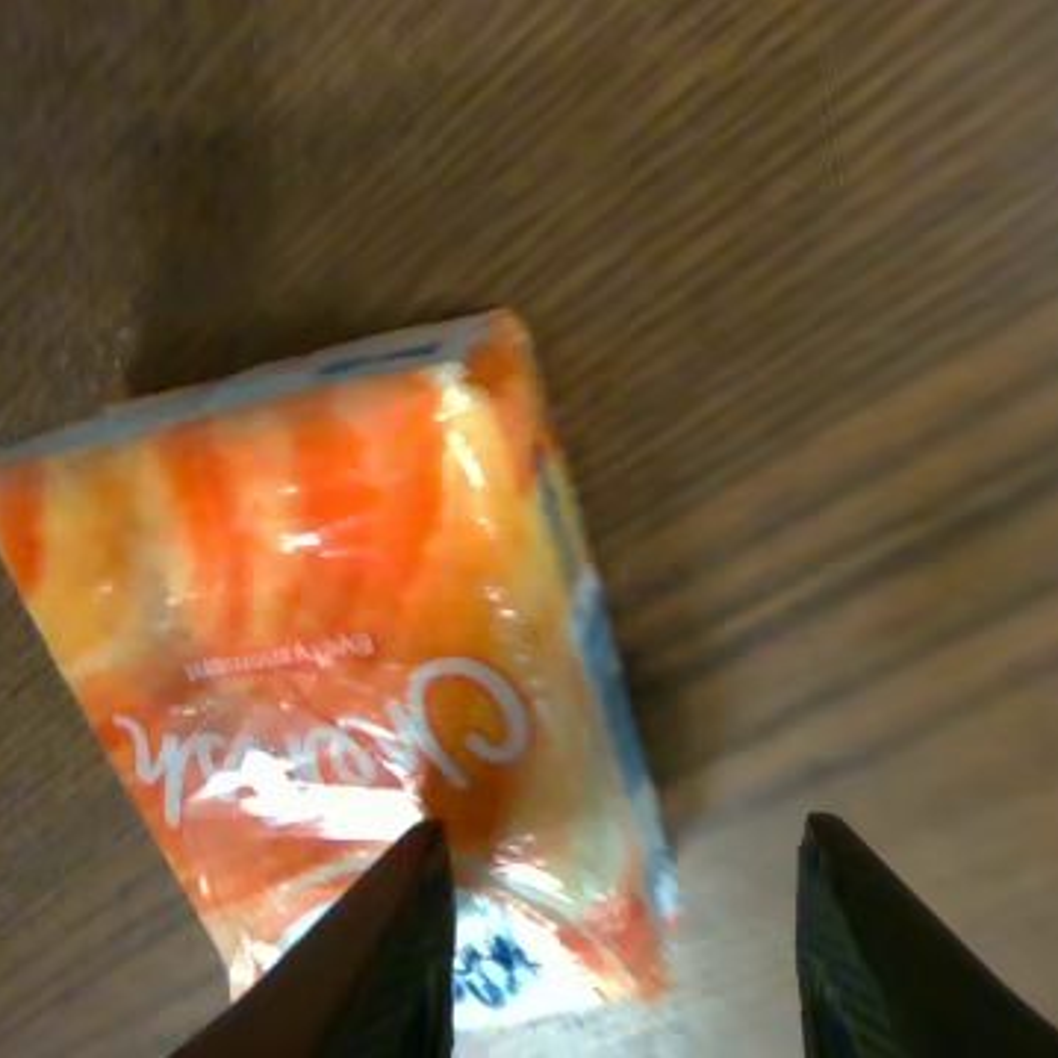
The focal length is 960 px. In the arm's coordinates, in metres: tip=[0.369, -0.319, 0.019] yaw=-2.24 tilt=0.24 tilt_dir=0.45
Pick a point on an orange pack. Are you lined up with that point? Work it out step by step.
Orange pack: pixel (287, 540)
Going straight down, the gripper lands at: (623, 866)
Error right in the picture ≈ -0.029 m
Error up in the picture ≈ 0.035 m
Picture right, in the arm's axes = (cos(yaw), sin(yaw)) = (cos(-2.24), sin(-2.24)) = (-0.620, -0.784)
Picture up, in the arm's axes = (-sin(yaw), cos(yaw)) = (0.784, -0.620)
Move = error right × picture right + error up × picture up = -0.029 × (-0.620, -0.784) + 0.035 × (0.784, -0.620) = (0.045, 0.001) m
New position = tip + move = (0.369, -0.319) + (0.045, 0.001) = (0.414, -0.318) m
Length of the move = √(0.045² + 0.001²) = 0.045 m
Lined up (within 0.02 m)? 0.045 ≥ 0.02, so no
